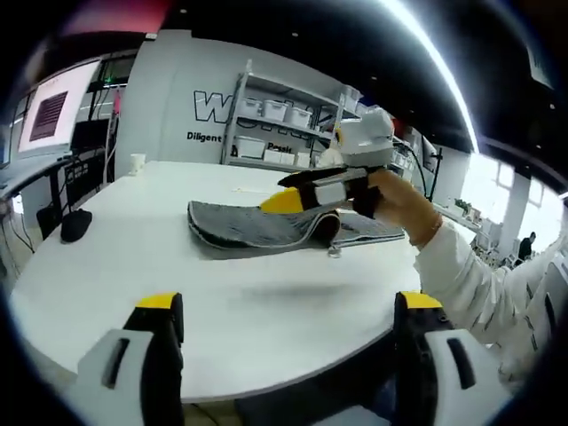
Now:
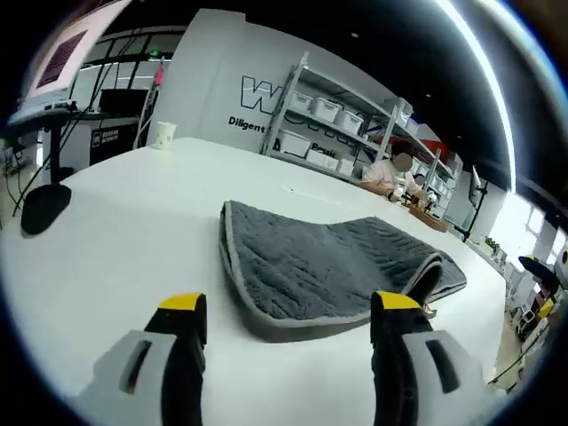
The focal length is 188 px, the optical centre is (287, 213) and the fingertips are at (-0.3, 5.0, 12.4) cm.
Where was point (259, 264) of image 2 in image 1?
[210, 231]
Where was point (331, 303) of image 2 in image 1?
[249, 240]
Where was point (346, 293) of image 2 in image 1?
[260, 236]
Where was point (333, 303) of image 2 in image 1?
[250, 240]
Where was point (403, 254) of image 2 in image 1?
[306, 213]
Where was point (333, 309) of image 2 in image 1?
[250, 243]
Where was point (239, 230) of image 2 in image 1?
[197, 216]
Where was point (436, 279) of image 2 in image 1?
[336, 228]
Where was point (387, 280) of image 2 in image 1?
[296, 232]
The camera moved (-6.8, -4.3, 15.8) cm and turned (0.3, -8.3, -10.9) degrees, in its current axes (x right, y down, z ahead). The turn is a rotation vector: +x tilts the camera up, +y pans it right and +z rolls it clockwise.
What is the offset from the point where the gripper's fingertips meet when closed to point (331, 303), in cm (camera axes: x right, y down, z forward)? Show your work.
Same point in image 1: (249, 240)
Lens distortion: too large to triangulate
Depth ≈ 15.0 cm
Right of the camera ≈ 3.9 cm
Down from the camera ≈ 8.0 cm
Offset = (right, down, depth) − fingertips = (3.9, 8.0, 15.0) − (-0.3, 5.0, 12.4) = (4.2, 3.0, 2.6) cm
Between the fingers? no
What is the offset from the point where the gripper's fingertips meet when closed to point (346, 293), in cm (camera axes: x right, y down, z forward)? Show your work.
Same point in image 1: (260, 236)
Lens distortion: too large to triangulate
Depth ≈ 16.7 cm
Right of the camera ≈ 5.8 cm
Down from the camera ≈ 7.9 cm
Offset = (right, down, depth) − fingertips = (5.8, 7.9, 16.7) − (-0.3, 5.0, 12.4) = (6.1, 2.9, 4.3) cm
Between the fingers? no
